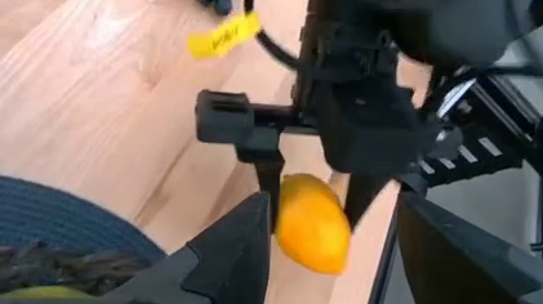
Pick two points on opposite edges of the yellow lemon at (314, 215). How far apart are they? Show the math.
True span ≈ 6.7 cm
Edges: (308, 269), (319, 179)
Span in pixels = √((319 - 308)² + (269 - 179)²) = 91 px
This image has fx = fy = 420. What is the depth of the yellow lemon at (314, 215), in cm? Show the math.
Depth = focal length · true span / span in pixels = 420 · 6.7 / 91 = 30.9 cm
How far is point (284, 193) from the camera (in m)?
0.312
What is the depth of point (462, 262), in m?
0.071
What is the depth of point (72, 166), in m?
0.295
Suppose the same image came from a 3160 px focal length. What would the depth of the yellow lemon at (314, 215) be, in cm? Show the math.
Depth = focal length · true span / span in pixels = 3160 · 6.7 / 91 = 232.7 cm
